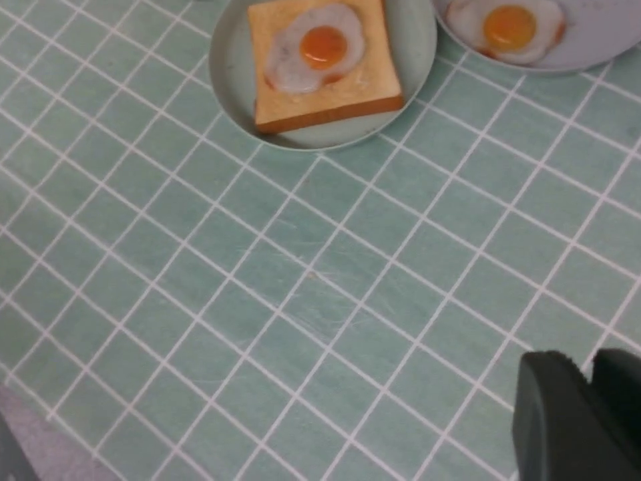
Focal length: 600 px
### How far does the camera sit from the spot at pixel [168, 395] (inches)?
17.5

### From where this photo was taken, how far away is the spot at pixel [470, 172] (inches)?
17.8

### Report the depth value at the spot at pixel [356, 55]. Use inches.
18.8

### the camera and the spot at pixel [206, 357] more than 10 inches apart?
Yep.

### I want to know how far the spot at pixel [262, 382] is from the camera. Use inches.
17.1

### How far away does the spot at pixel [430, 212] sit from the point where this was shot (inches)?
17.7

